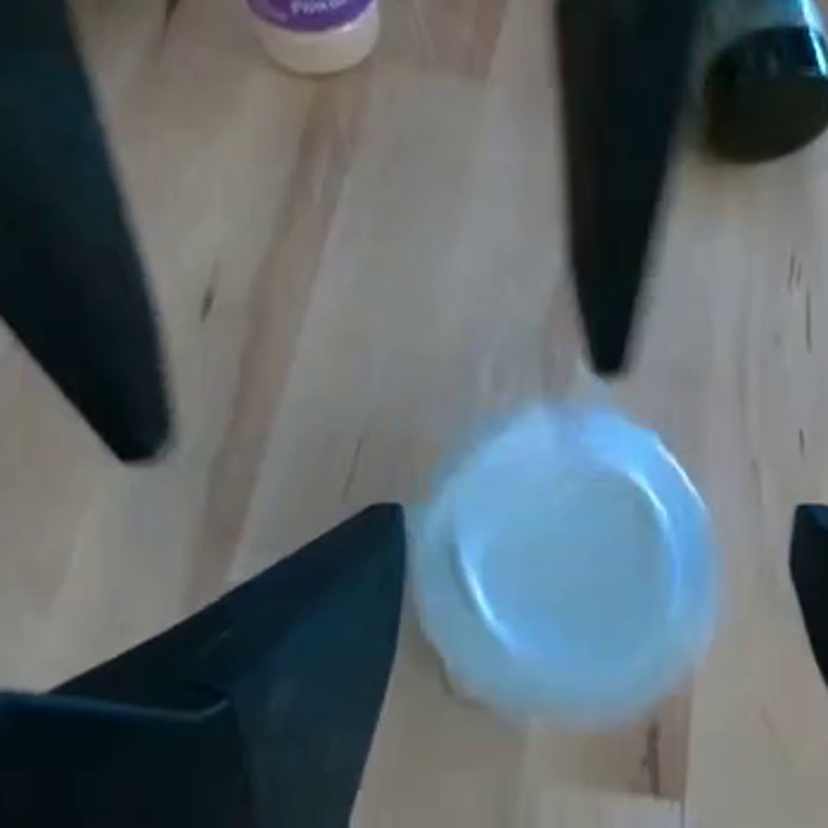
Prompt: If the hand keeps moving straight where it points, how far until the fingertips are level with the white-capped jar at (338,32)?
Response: 20.1 cm or so.

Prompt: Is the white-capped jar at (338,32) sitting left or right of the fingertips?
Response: Looks like left.

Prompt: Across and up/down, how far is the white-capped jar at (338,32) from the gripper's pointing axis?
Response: The gripper should go 7.8 cm to the left and 8.4 cm up.

